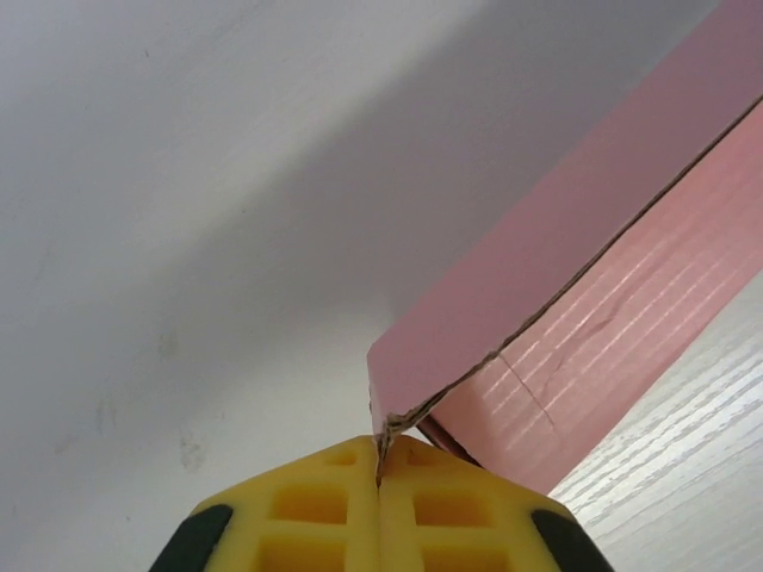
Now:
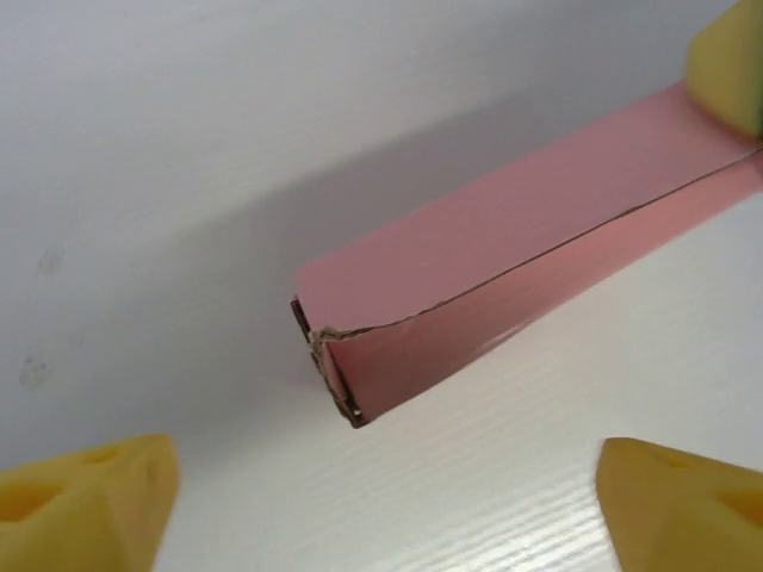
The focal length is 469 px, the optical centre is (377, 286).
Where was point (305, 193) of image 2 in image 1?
[401, 198]
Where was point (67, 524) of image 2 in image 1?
on the gripper
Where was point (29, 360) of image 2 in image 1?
[181, 440]
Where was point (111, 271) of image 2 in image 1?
[226, 335]
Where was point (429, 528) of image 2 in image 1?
[628, 530]
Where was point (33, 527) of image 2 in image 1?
on the gripper
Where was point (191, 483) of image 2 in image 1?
hidden
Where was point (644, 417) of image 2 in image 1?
out of view
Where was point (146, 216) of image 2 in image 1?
[241, 268]
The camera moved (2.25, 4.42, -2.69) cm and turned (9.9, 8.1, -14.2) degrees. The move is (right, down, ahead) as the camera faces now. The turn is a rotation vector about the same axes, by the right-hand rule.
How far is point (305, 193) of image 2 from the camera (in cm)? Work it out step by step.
Match in image 1: (401, 198)
Lens distortion: small
Without the rotation = (401, 198) rotated by (-9.9, -8.1, 14.2) degrees = (346, 280)
Parallax in y = 280 - 193 = 87 px
Pixels from centre = 280 - 286 = -6 px
Depth = (focal length · move down - pixels from centre · move ahead) / parallax = (469 · 4.42 - (-6) · (-2.69)) / 87 = (2072.98 - 16.14) / 87 = 2056.84 / 87 = 23.6 cm
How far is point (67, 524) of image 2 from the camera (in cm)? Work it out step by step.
Match in image 1: it moves with the camera, so can't triangulate
Depth by eye ≈ 6.5 cm
